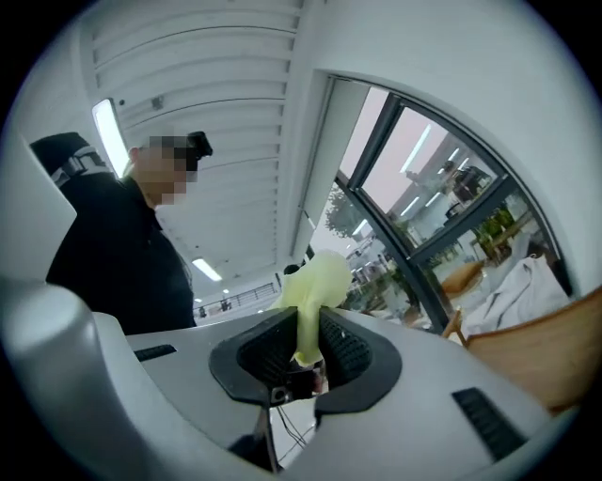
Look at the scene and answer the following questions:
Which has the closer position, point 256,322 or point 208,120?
point 256,322

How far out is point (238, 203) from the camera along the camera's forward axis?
6.856ft

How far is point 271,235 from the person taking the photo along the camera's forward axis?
10.506 feet

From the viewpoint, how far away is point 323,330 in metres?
0.10

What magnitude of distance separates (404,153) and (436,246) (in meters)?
0.66

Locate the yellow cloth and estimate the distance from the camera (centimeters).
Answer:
[315, 283], 11.3 centimeters

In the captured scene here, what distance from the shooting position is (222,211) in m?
2.05

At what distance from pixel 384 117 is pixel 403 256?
102.7cm

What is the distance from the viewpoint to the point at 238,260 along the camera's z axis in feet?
10.87

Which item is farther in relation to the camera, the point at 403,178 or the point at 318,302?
the point at 403,178

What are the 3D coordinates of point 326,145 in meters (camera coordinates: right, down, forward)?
(0.207, -0.992, 1.328)

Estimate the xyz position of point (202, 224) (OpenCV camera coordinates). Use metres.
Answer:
(-1.696, -0.256, 2.013)

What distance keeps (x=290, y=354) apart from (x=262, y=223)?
2812mm

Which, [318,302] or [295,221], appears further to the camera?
[295,221]

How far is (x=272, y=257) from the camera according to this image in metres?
4.07

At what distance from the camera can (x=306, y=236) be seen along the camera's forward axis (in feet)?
8.35

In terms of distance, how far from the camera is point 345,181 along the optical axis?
1345 millimetres

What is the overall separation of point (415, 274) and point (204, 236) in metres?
2.96
